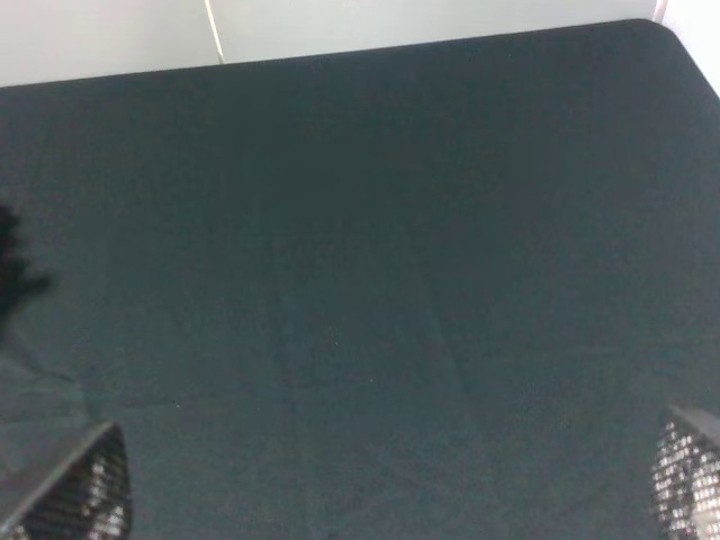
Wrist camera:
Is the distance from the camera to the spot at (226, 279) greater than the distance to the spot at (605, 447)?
yep
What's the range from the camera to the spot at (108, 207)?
The spot at (108, 207) has a depth from the camera of 54.3cm.
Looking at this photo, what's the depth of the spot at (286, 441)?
The spot at (286, 441) appears at a camera distance of 39.7cm.
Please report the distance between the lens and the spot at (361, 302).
From where the picture was taken, the spot at (361, 302) is about 46.3cm away.
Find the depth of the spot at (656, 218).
The range from the camera to the spot at (656, 218) is 49.6cm.
